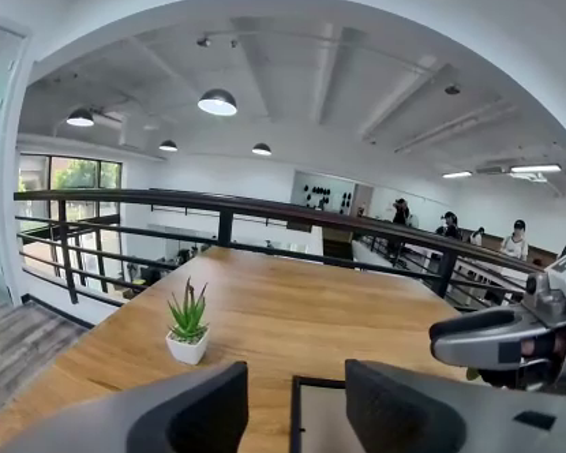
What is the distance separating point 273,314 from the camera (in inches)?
16.92

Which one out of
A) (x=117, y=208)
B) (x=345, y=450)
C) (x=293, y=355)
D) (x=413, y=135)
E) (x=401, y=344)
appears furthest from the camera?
(x=117, y=208)

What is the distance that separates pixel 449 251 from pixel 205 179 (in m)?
6.295

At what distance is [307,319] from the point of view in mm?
426

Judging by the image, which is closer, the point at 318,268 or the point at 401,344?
the point at 401,344

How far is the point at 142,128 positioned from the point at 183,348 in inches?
230.27

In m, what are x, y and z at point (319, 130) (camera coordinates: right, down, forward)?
(0.955, -2.617, 5.378)

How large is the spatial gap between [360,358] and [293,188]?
5.844 m

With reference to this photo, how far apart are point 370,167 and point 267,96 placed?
10.586 ft

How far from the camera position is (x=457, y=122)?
3197 mm

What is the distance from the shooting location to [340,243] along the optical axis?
5.450 metres

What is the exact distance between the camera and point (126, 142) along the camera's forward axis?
395.5 centimetres

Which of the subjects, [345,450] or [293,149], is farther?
[293,149]

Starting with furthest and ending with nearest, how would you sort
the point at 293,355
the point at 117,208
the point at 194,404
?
1. the point at 117,208
2. the point at 293,355
3. the point at 194,404

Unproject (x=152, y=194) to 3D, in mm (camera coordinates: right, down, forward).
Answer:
(-697, -189, 1021)

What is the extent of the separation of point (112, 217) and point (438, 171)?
9.613 meters

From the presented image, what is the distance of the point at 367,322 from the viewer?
1.440 feet

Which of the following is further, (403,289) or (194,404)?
(403,289)

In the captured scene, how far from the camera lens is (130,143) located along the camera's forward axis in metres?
4.098

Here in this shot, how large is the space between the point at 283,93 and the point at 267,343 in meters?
5.117

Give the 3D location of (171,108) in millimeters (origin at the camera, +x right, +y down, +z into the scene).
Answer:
(-2850, -3100, 4760)

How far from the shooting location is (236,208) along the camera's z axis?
0.984m

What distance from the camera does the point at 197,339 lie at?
25.3 centimetres
